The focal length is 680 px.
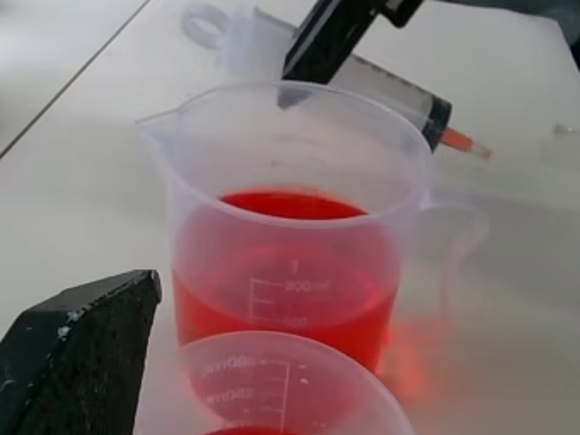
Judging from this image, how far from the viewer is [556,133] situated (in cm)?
47.3

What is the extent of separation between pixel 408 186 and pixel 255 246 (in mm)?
66

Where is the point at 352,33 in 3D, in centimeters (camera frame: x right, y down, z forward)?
(2.9, -8.4, 31.0)

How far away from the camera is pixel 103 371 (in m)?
0.080

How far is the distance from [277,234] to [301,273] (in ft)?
0.055

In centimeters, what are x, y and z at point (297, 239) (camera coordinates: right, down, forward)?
(0.3, 0.7, 20.8)

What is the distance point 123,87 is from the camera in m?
0.465

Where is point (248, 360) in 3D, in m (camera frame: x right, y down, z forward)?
(-0.011, 0.040, 0.188)

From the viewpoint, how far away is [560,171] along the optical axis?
1.421 feet

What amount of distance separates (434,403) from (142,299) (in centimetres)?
20.6

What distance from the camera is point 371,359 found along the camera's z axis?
0.260 metres

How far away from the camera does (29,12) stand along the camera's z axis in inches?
21.54

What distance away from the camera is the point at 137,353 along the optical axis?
9.3 centimetres

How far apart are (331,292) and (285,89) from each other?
0.083 metres

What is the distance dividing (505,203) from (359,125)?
17.5 centimetres

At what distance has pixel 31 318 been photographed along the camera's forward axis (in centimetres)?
7.6

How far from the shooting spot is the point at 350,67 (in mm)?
339

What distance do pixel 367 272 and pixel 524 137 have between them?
0.286 meters
